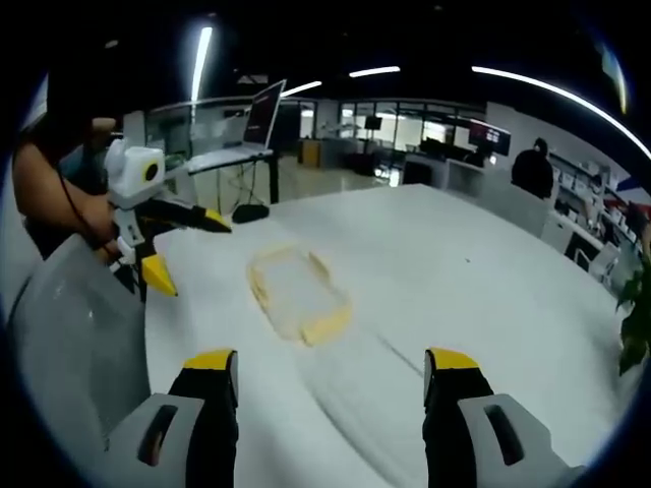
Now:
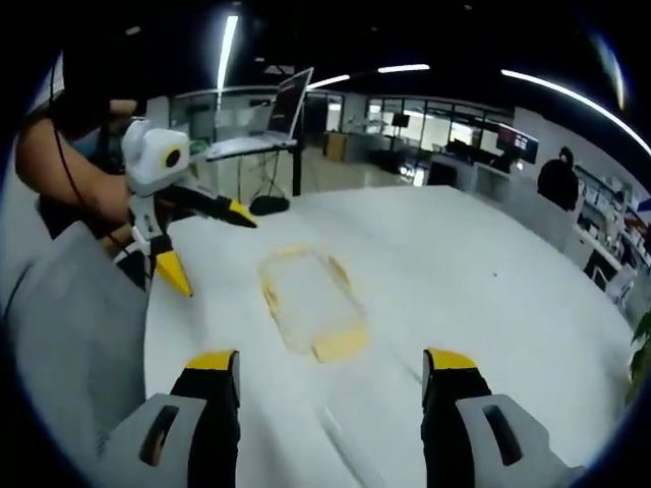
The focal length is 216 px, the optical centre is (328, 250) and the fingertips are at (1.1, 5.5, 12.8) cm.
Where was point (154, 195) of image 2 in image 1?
[135, 209]
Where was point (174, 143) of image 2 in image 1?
[151, 159]
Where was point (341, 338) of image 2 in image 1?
[327, 324]
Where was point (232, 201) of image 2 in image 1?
[207, 210]
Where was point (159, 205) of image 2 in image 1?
[140, 220]
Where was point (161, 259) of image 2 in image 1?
[146, 263]
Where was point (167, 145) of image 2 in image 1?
[145, 161]
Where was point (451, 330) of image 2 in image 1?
[430, 313]
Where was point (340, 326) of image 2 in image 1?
[325, 314]
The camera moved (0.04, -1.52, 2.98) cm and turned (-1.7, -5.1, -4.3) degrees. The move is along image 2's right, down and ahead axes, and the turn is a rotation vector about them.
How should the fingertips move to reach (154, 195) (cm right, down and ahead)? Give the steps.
In image 1: (135, 209)
Lens distortion: too large to triangulate
Depth ~ 18.5 cm
Right of the camera ~ -20.3 cm
Down from the camera ~ -6.4 cm
Offset = (right, down, depth) - fingertips = (-20.3, -6.4, 18.5) - (1.1, 5.5, 12.8) = (-21.4, -11.9, 5.7) cm
Between the fingers? no
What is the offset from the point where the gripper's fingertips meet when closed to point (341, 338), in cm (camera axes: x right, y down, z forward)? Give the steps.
In image 1: (327, 324)
Lens distortion: too large to triangulate
Depth ~ 23.1 cm
Right of the camera ~ 1.6 cm
Down from the camera ~ 10.1 cm
Offset = (right, down, depth) - fingertips = (1.6, 10.1, 23.1) - (1.1, 5.5, 12.8) = (0.5, 4.6, 10.3) cm
Between the fingers? no
